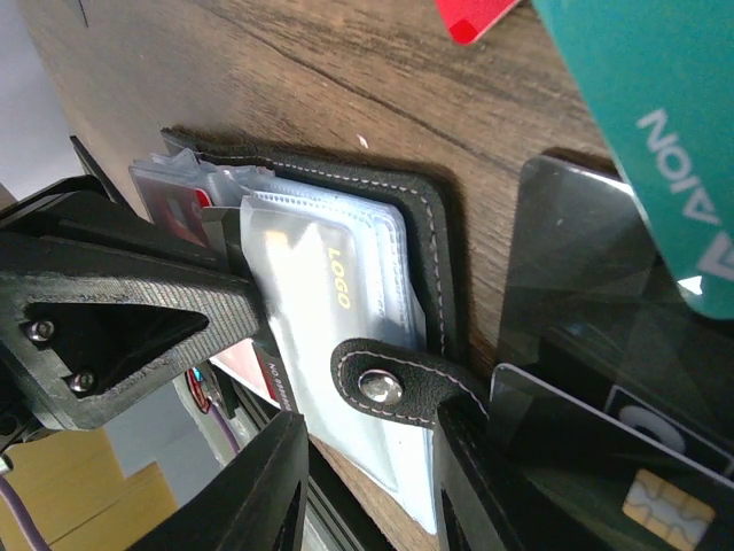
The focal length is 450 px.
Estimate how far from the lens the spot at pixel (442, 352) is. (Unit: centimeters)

That's 8.9 cm.

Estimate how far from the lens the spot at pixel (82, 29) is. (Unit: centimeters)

That's 23.5 cm.

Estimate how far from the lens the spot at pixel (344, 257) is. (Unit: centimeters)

That's 9.3 cm.

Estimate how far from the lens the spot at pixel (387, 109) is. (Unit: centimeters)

That's 7.7 cm.

